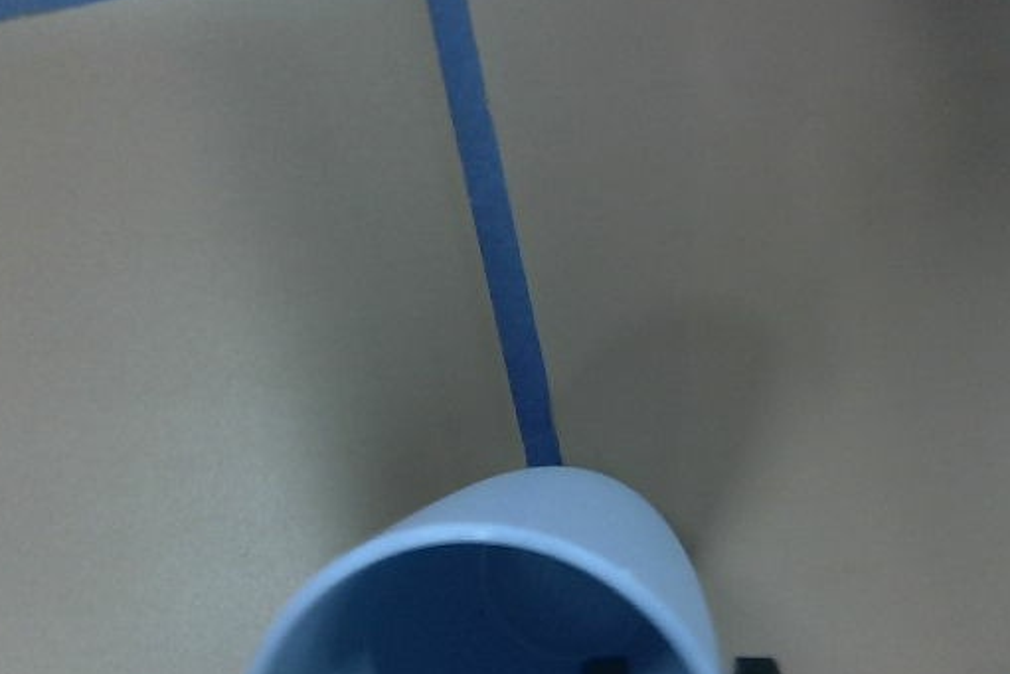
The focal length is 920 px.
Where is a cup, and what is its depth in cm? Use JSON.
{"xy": [416, 671], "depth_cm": 18.9}
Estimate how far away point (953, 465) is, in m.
0.24
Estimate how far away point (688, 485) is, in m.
0.24
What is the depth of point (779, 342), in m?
0.24
